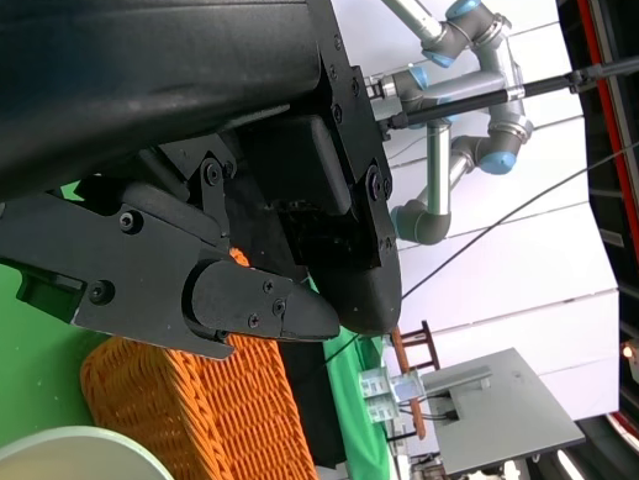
far object the surface at (x=580, y=246) vs the surface at (x=125, y=281) ... the surface at (x=580, y=246)
further back: the surface at (x=123, y=72) or the surface at (x=503, y=225) ... the surface at (x=503, y=225)
the surface at (x=423, y=241) compared to the surface at (x=630, y=104), nearer ... the surface at (x=423, y=241)
